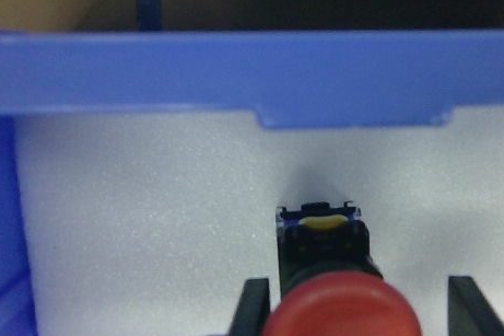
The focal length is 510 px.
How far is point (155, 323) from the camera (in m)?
0.198
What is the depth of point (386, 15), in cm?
20.7
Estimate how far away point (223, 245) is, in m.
0.197
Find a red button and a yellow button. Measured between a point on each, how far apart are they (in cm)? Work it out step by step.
Red button: at (343, 328), depth ≈ 12.8 cm
Yellow button: at (314, 222), depth ≈ 16.4 cm
Difference in the image plane ≈ 2.1 cm
Depth difference = 16.4 - 12.8 = 3.6 cm
Straight-line distance = √(difference in the image plane² + depth difference²) = √(2.1² + 3.6²) = 4.2 cm
